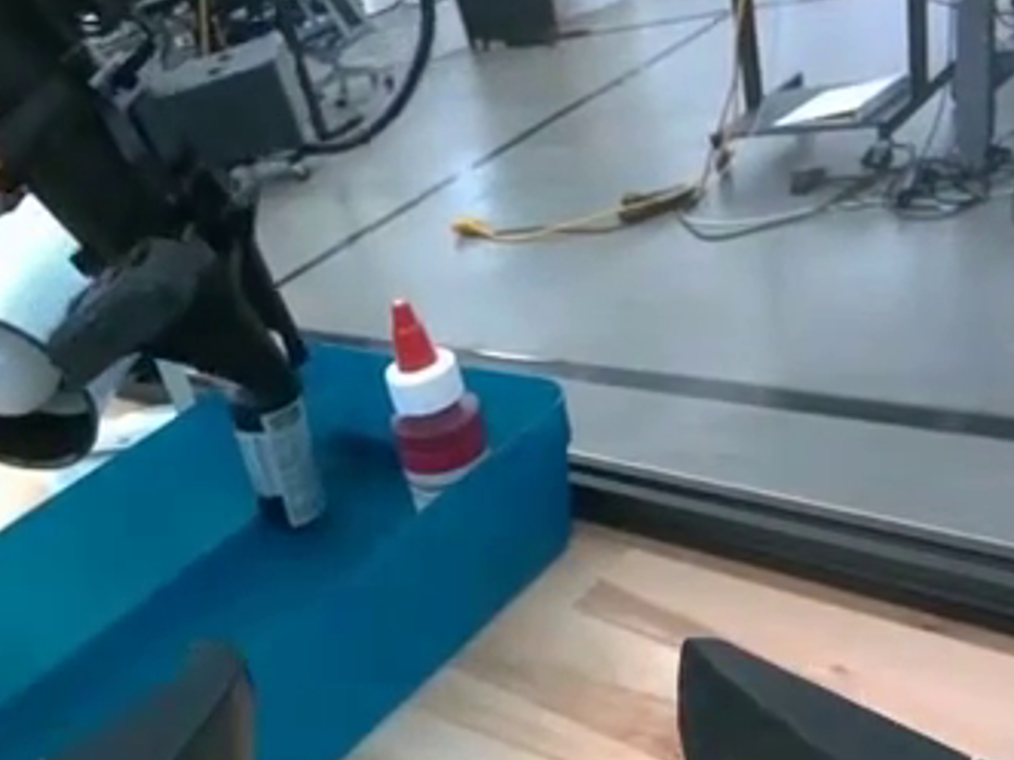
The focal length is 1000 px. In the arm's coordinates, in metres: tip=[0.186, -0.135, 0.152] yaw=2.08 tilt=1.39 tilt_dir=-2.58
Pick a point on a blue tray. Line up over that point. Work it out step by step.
Blue tray: at (35, 638)
Where the gripper would land: below the image
Gap right in the image ≈ -0.213 m
Gap up in the image ≈ 0.267 m
Image right, in the arm's axes = (cos(yaw), sin(yaw)) = (cos(2.08), sin(2.08)) = (-0.487, 0.873)
Image up, in the arm's axes = (-sin(yaw), cos(yaw)) = (-0.873, -0.487)
Move = gap right · image right + gap up · image up = -0.213 · (-0.487, 0.873) + 0.267 · (-0.873, -0.487) = (-0.129, -0.316) m
Goal = tip + move = (0.186, -0.135) + (-0.129, -0.316) = (0.057, -0.451) m
Length of the move = √((-0.129)² + (-0.316)²) = 0.341 m
Lined up before moving (within 0.02 m)? 0.341 ≥ 0.02, so no
